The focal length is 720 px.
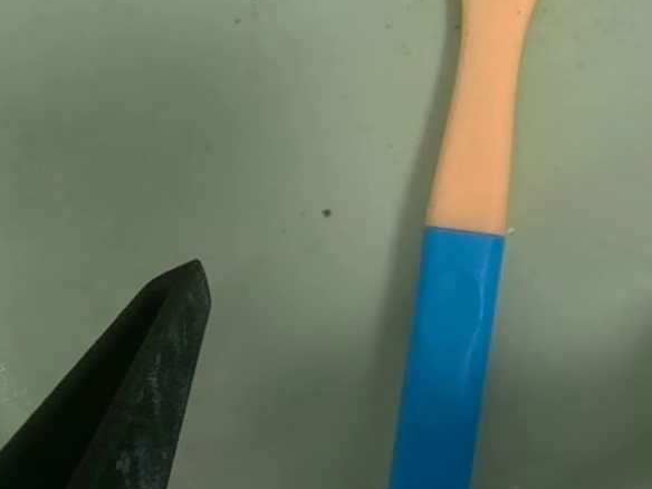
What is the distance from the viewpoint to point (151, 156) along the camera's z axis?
0.145 metres

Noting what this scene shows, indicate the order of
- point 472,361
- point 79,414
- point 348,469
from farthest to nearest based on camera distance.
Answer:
point 348,469, point 472,361, point 79,414

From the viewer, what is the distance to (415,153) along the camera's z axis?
0.132 meters

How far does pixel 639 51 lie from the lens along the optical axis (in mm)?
122

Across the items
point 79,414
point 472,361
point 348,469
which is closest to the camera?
point 79,414

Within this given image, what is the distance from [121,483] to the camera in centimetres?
8.6

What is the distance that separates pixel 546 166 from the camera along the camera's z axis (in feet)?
0.416

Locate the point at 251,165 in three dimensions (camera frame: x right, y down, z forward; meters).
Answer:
(-0.013, -0.014, 0.140)

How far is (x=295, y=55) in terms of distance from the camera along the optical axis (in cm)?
13.7

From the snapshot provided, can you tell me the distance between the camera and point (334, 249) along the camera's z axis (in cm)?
13.7

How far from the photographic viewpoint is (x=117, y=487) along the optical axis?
8.4cm

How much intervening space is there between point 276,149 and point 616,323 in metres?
0.071

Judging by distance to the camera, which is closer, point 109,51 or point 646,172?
point 646,172

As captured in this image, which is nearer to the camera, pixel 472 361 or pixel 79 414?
pixel 79 414

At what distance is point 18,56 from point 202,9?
38mm

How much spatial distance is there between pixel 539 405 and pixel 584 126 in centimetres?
5.2

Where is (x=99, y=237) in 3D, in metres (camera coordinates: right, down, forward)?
(-0.044, -0.001, 0.148)

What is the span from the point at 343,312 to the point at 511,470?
0.044 m

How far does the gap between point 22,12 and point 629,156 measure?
0.117 meters

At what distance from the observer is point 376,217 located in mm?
135

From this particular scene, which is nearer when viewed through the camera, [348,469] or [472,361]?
[472,361]

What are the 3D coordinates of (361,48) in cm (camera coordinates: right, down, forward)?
(0.7, -3.5, 13.4)

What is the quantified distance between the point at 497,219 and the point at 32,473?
0.253 ft
